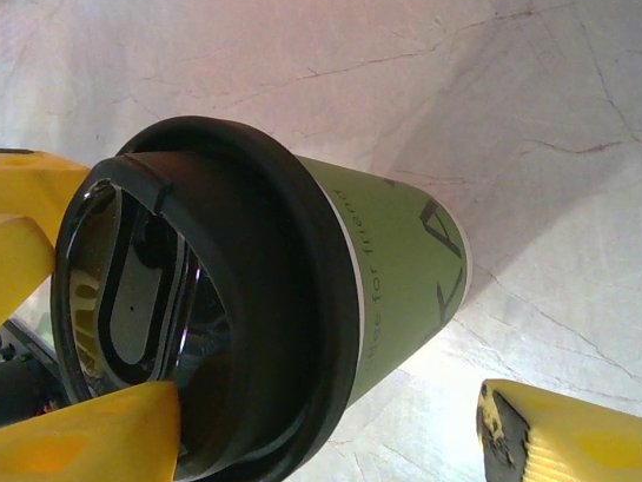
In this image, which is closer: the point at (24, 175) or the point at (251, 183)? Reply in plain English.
Of the point at (251, 183) and the point at (24, 175), the one nearer the lens is the point at (251, 183).
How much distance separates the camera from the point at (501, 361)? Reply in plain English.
The distance from the camera to the point at (501, 361) comes out to 17.7 cm.
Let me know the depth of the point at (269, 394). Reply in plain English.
From the viewpoint of this photo, the point at (269, 394) is 8.0 cm away.
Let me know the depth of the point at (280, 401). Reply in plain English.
From the lens, the point at (280, 401) is about 8.3 cm away.
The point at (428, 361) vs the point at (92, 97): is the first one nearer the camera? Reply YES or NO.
YES.
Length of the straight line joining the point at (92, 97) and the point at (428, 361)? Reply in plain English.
Between the point at (92, 97) and the point at (428, 361), the distance is 31.8 cm.
